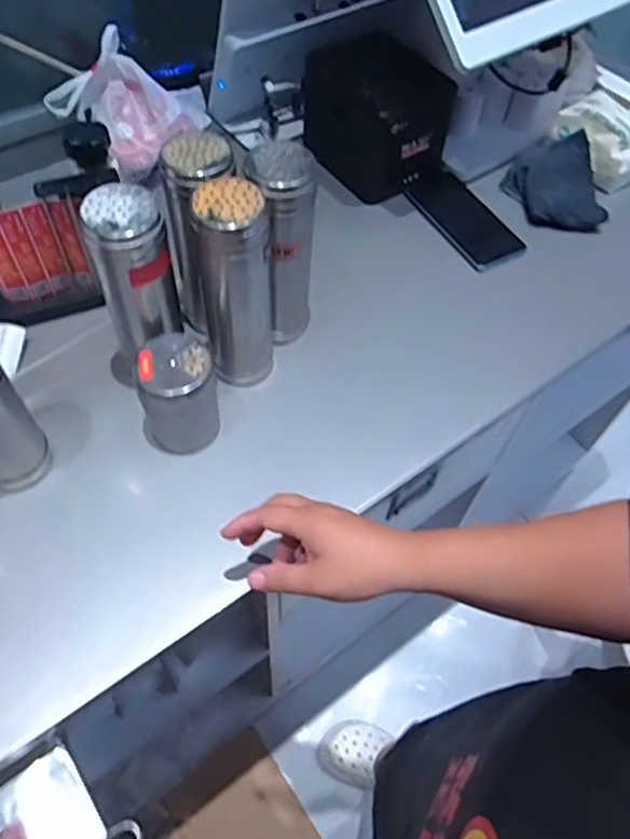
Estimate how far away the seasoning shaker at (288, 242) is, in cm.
60.9
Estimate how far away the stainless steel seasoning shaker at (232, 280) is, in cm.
58.4
